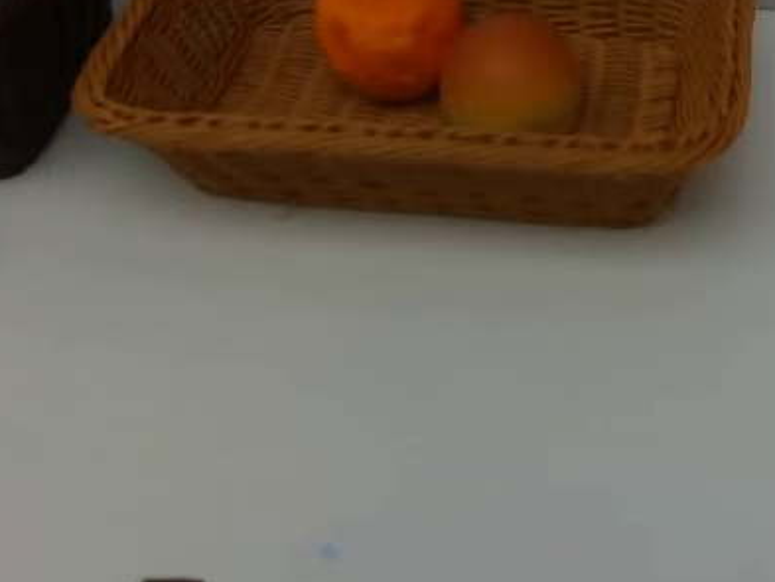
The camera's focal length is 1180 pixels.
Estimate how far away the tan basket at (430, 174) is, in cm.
54.0
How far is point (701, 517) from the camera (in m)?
0.449
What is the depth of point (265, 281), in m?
0.546
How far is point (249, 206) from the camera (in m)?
0.582
